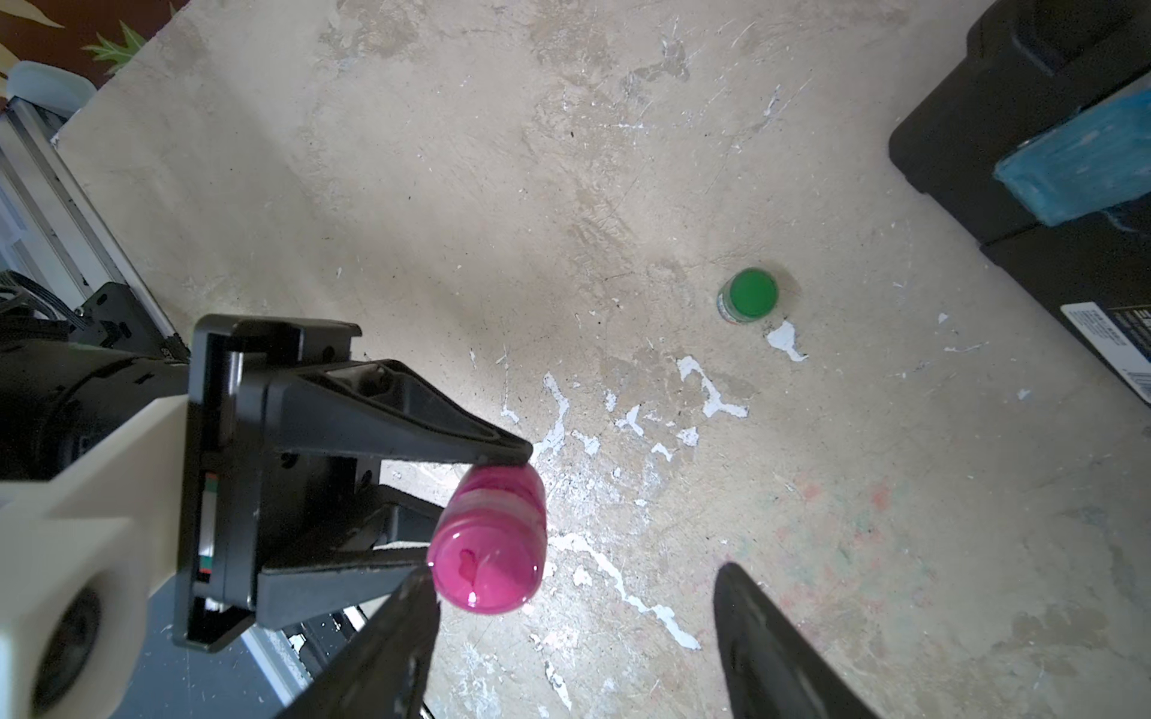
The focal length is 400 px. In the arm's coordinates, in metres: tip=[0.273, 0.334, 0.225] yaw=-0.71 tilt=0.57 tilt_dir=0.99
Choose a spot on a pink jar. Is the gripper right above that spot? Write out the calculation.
Pink jar: at (489, 540)
Where the gripper would land: (598, 460)
Gap right in the image ~ -0.025 m
Gap up in the image ~ 0.006 m (measured parallel to the ground, though from here the point appears below the landing spot)
Image right, in the arm's axes = (cos(yaw), sin(yaw)) = (cos(-0.71), sin(-0.71)) = (0.758, -0.652)
Image up, in the arm's axes = (-sin(yaw), cos(yaw)) = (0.652, 0.758)
Move = gap right * image right + gap up * image up = -0.025 * (0.758, -0.652) + 0.006 * (0.652, 0.758) = (-0.015, 0.021) m
Target = tip + move = (0.273, 0.334) + (-0.015, 0.021) = (0.258, 0.355) m
Distance to move = sqrt((-0.015)**2 + 0.021**2) = 0.026 m
Lined up (within 0.02 m)? 0.026 >= 0.02, so no
